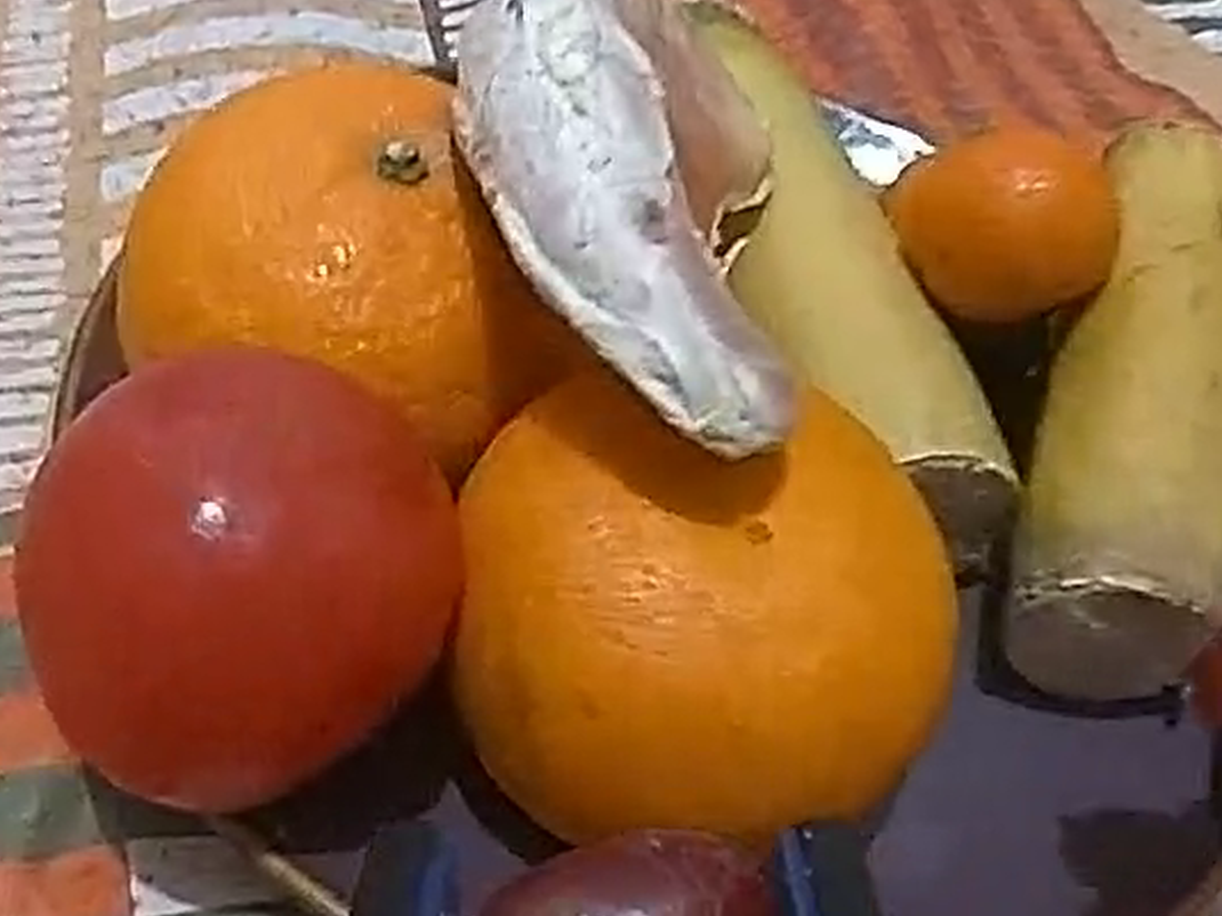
### Measuring how far the red tomato seen at [236, 565] is from the peeled citrus segment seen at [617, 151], with the tape's end hooked on the peeled citrus segment, which way does the tape run across the photo: left or right?
left

### Sorting the peeled citrus segment and the red tomato seen at [236, 565] by pixel x in descending order, which comes first, the peeled citrus segment or the red tomato seen at [236, 565]?
the peeled citrus segment

### Splitting the image down the middle, would the left piece hold less or more of the dark round plate seen at [1049, 844] than the right piece?
less

